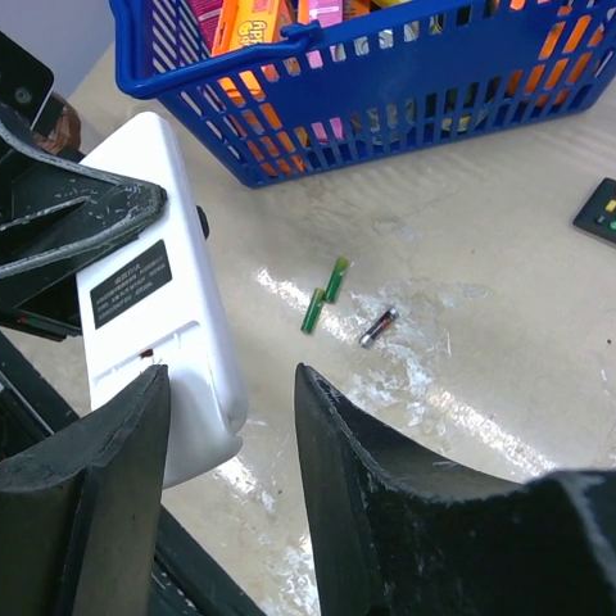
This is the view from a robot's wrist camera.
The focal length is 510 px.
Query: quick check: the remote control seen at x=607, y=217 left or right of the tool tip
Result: Right
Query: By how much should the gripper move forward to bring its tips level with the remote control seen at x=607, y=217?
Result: 23.9 cm
